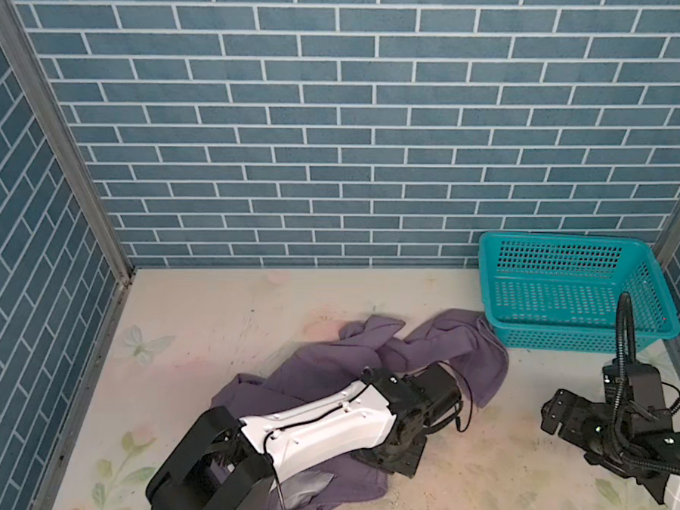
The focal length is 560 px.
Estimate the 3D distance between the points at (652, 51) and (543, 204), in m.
0.33
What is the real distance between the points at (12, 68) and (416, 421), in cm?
84.2
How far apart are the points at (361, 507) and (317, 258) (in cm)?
58.8
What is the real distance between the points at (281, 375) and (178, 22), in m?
0.59
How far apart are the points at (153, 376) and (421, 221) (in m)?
0.62
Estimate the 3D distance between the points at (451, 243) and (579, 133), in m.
0.34
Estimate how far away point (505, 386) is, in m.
1.04
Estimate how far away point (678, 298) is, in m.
1.19
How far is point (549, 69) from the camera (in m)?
0.92
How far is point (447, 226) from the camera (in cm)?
118.5
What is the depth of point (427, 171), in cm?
107.3
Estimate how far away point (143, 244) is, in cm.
121.6
